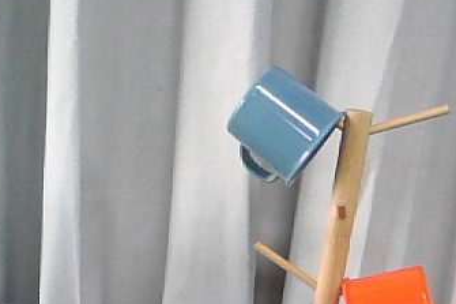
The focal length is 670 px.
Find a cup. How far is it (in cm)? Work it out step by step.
Location: (281, 123)
Endpoints: (241, 101), (313, 155)
Apparent size = √((313 − 241)² + (155 − 101)²) = 90 px
Real size ≈ 6.9 cm
Depth = focal length × real size / apparent size = 670 × 6.9 / 90 = 51.4 cm
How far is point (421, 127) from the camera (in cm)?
66.9
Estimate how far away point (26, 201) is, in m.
0.734
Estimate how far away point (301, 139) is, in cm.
49.9
